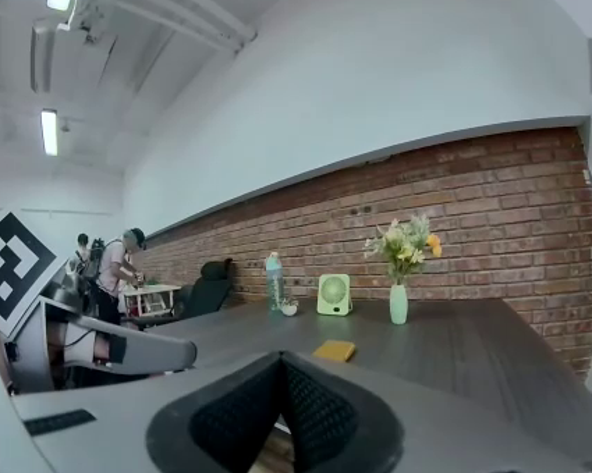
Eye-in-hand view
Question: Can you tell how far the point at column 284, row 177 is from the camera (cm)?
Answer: Roughly 114.9 centimeters from the viewpoint.

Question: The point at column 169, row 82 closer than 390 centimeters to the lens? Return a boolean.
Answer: true

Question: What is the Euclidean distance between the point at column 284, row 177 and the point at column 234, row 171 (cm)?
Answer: Just about 46.4 centimeters.

